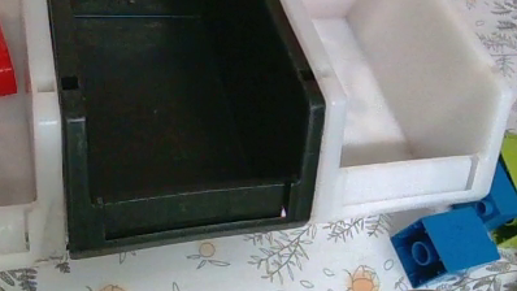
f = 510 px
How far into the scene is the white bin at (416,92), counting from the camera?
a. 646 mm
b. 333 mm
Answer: b. 333 mm
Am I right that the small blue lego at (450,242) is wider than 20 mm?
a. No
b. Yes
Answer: b. Yes
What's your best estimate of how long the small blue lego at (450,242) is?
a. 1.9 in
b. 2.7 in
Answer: a. 1.9 in
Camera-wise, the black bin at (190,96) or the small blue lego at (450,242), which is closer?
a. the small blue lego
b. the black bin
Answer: a. the small blue lego
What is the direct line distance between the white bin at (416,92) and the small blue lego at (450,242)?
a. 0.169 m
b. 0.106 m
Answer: b. 0.106 m
